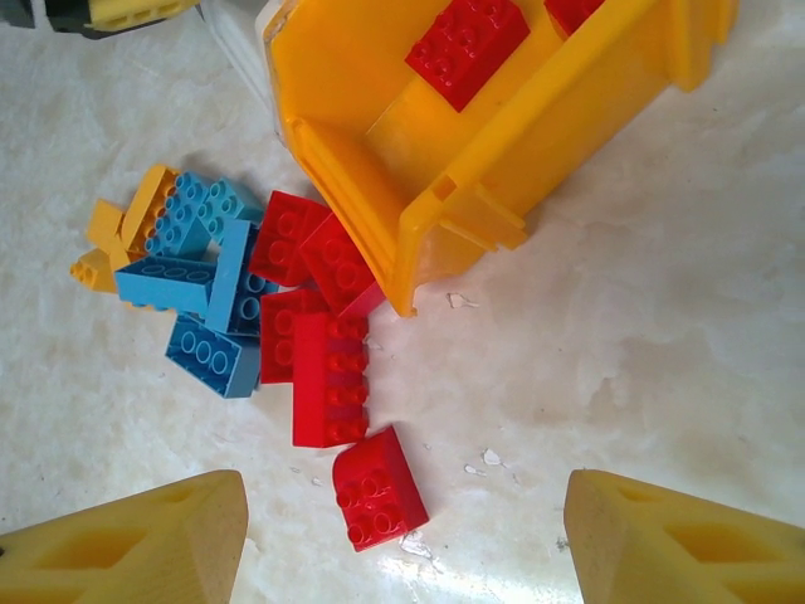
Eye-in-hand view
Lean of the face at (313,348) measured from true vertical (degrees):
88
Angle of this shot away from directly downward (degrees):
32
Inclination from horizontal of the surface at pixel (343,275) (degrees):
3
